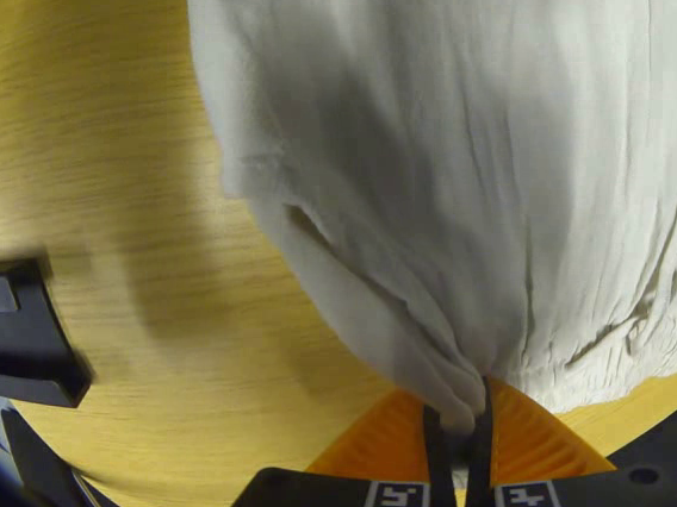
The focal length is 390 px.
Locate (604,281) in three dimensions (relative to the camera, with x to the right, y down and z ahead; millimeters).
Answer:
(114, 17, 136)

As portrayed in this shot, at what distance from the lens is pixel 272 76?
111mm

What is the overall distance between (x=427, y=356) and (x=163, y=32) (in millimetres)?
154

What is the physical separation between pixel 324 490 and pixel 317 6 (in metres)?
0.154

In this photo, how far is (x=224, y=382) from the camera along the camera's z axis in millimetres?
129

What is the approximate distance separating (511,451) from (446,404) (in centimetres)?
3.4

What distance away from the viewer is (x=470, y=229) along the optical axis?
12.8 cm

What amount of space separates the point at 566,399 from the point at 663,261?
9.3 centimetres

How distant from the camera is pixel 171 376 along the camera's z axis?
12.6 centimetres

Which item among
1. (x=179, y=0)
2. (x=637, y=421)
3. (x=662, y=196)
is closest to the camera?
(x=179, y=0)

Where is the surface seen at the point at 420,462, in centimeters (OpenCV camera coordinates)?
(1.6, 6.0, 8.2)

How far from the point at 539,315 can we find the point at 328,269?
87 mm

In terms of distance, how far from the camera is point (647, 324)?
0.140 metres

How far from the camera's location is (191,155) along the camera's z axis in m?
0.112

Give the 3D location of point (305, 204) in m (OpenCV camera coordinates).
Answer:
(-0.010, -0.017, 0.117)

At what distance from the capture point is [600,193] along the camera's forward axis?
0.129 metres

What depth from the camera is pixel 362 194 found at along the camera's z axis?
122mm

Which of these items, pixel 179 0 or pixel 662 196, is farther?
pixel 662 196

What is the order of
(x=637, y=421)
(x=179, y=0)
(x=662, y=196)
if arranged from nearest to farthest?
(x=179, y=0) → (x=662, y=196) → (x=637, y=421)

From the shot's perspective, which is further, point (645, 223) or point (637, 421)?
point (637, 421)

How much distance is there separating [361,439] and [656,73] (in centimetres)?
22.6

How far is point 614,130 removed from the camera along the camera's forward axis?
0.410ft

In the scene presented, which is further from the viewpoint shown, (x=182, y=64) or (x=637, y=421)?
(x=637, y=421)
